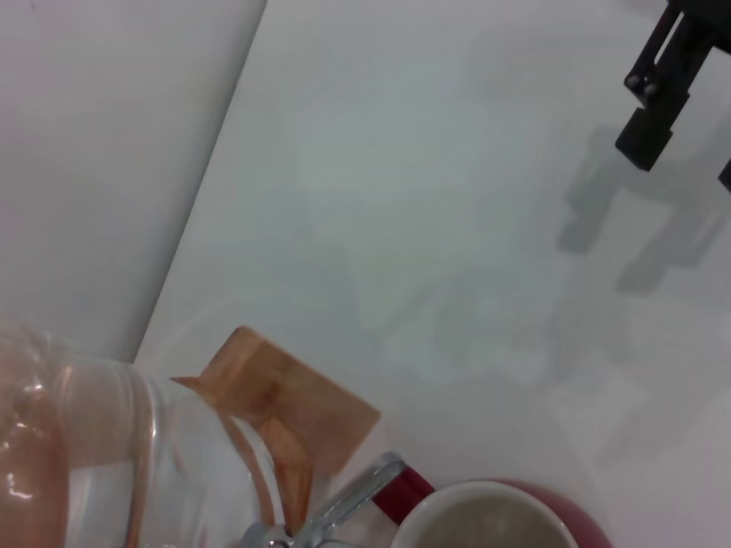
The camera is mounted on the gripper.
How long would a straight line from the spot at 443,404 to the spot at 312,376 be?
Options: 19 cm | 2 cm | 5 cm | 10 cm
Answer:
10 cm
Estimate depth: the spot at 443,404.
Options: 36 cm | 57 cm
Answer:
36 cm
The spot at 371,335 and the spot at 640,345: distance?
Options: 23 cm | 14 cm
Answer:
14 cm
Find the distance between the spot at 553,128 and the camera.
Options: 86 cm | 40 cm
Answer:
40 cm
50 cm — is the spot at 312,376 closer than that to the camera?
Options: Yes | No
Answer:
Yes
